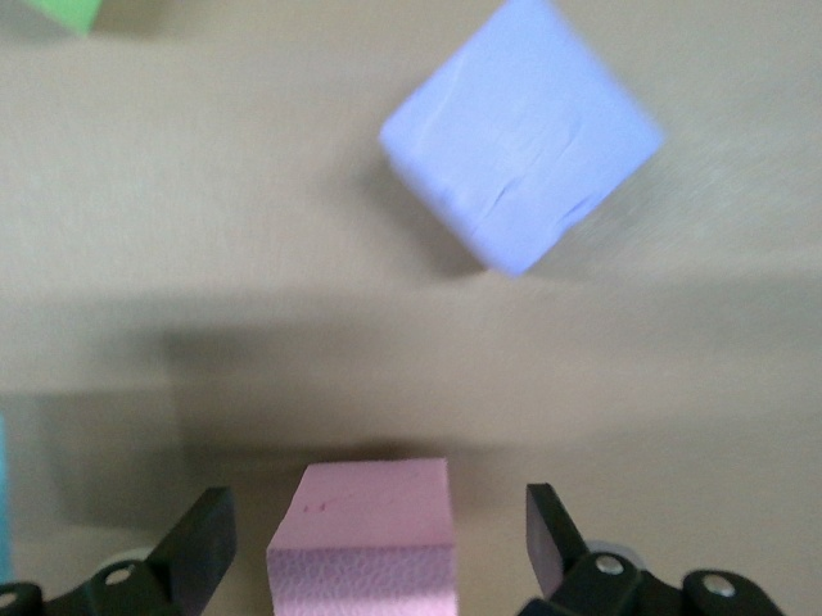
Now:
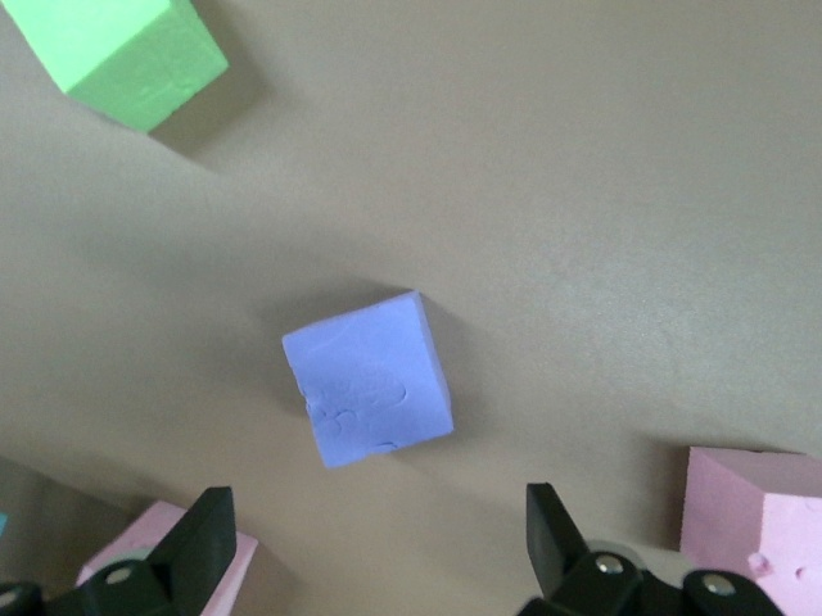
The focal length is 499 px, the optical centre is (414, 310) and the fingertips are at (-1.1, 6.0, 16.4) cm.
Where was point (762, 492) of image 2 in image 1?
out of view
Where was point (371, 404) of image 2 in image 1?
[536, 163]
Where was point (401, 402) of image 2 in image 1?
[574, 140]
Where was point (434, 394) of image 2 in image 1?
[614, 106]
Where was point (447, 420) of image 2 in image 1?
[645, 138]
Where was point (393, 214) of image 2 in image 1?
out of view
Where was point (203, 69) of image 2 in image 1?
out of view
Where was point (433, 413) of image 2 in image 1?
[626, 133]
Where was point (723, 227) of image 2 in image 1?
out of view
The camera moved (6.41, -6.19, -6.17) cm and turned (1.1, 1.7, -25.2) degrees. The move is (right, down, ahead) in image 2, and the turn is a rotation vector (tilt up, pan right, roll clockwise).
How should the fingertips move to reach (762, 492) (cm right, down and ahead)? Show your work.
Same point in image 1: out of view, so can't triangulate
Estimated depth ≈ 20.3 cm
Right of the camera ≈ 14.4 cm
Down from the camera ≈ 7.5 cm
From the fingertips = (right, down, depth) − fingertips = (14.4, 7.5, 20.3) − (-1.1, 6.0, 16.4) = (15.5, 1.5, 3.9) cm
Would the fingertips close on that exact spot? no
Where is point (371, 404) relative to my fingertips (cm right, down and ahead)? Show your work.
Same point in image 1: (536, 163)
Lens distortion: small
Corrected for the turn = (536, 163) rotated by (-1.1, -1.7, 25.2) degrees = (568, 236)
Shift in x = 568 − 371 = 197 px
Pixels from centre = 568 − 414 = 154 px
Depth = (focal length × move right − pixels from centre × move ahead) ÷ shift = (499 × 6.41 − 154 × (-6.17)) ÷ 197 = (3198.59 − (-950.18)) ÷ 197 = 4148.77 ÷ 197 = 21.1 cm
Right of the camera = (x − centre x) × depth ÷ focal length = (371 − 414) × 21.1 ÷ 499 = -1.8 cm
Down from the camera = (y − centre y) × depth ÷ focal length = (404 − 310) × 21.1 ÷ 499 = 4.0 cm
From the fingertips = (right, down, depth) − fingertips = (-1.8, 4.0, 21.1) − (-1.1, 6.0, 16.4) = (-0.7, -2.0, 4.7) cm
Would the fingertips close on that exact spot? no
